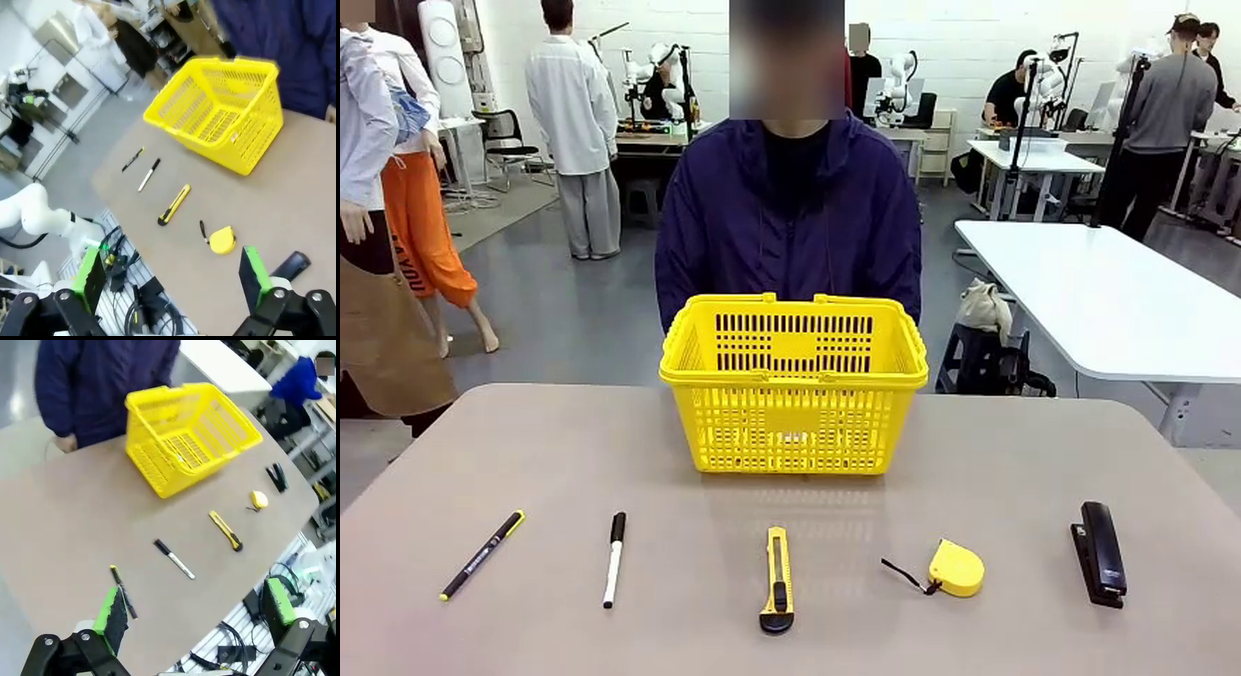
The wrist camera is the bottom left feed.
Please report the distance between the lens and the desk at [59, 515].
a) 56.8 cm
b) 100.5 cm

a) 56.8 cm

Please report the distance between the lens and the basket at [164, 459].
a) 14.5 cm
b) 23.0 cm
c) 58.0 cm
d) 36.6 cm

c) 58.0 cm

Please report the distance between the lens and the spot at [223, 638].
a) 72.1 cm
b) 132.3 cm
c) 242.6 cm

a) 72.1 cm

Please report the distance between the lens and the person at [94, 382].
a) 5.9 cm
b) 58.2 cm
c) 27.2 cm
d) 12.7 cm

b) 58.2 cm

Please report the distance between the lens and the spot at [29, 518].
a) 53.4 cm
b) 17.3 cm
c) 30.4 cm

a) 53.4 cm

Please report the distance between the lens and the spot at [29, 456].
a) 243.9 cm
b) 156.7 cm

b) 156.7 cm

